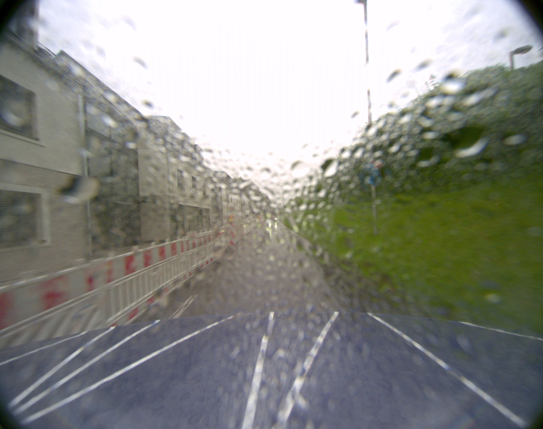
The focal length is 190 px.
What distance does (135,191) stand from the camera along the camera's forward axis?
11.9m

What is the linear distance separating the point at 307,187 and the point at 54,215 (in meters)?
28.8

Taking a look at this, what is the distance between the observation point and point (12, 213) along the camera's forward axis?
16.2 feet

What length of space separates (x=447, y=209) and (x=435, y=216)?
32cm

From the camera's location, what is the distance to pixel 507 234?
11.8 ft

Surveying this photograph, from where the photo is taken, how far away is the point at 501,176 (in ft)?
17.0

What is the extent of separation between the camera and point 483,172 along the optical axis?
5.45m

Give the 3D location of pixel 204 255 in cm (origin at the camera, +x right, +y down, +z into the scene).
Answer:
(-200, 115, 564)

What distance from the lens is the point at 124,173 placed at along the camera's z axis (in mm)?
10941

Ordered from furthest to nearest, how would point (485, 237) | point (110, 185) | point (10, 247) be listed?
point (110, 185)
point (10, 247)
point (485, 237)

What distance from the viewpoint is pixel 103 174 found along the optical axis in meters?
12.0

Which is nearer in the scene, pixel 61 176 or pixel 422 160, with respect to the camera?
pixel 61 176

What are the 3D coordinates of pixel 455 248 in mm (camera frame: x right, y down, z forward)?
(3919, 679, 4089)

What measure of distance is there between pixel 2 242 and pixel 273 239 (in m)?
10.8

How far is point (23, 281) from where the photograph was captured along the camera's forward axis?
16.2 feet

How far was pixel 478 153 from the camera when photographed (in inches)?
216

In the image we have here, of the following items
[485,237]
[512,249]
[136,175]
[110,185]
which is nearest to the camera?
[512,249]

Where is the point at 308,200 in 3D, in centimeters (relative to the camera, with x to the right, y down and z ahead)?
(530, -238, 2848)

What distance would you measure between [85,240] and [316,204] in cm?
2302

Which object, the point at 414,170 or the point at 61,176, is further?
the point at 414,170

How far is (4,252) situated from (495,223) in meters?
11.1

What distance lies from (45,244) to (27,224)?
26.8 inches

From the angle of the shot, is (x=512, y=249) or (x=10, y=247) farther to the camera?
(x=10, y=247)
